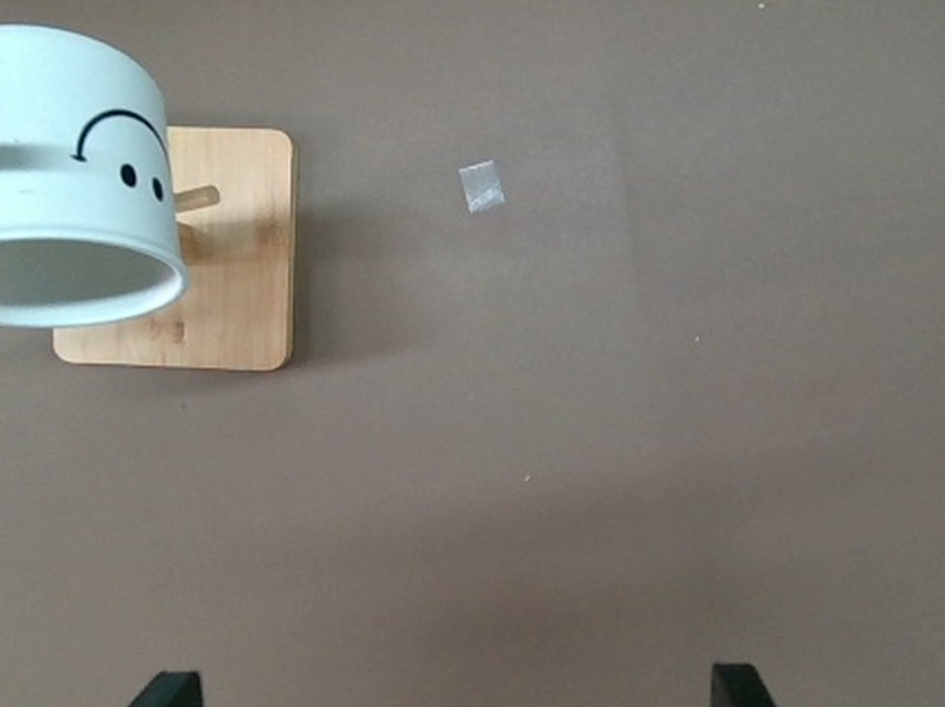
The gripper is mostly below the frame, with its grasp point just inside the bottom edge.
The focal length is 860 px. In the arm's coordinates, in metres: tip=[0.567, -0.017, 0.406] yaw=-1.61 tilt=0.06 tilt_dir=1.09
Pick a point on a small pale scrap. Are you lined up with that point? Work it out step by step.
Small pale scrap: pixel (478, 180)
Where the gripper would land: (536, 416)
Offset right in the picture ~ -0.036 m
Offset up in the picture ~ 0.157 m
Picture right, in the arm's axes = (cos(yaw), sin(yaw)) = (cos(-1.61), sin(-1.61)) = (-0.039, -0.999)
Picture up, in the arm's axes = (-sin(yaw), cos(yaw)) = (0.999, -0.039)
Move = offset right * picture right + offset up * picture up = -0.036 * (-0.039, -0.999) + 0.157 * (0.999, -0.039) = (0.158, 0.030) m
Target = tip + move = (0.567, -0.017) + (0.158, 0.030) = (0.725, 0.013) m
Length of the move = sqrt(0.158**2 + 0.030**2) = 0.161 m
Lined up (within 0.02 m)? 0.161 >= 0.02, so no
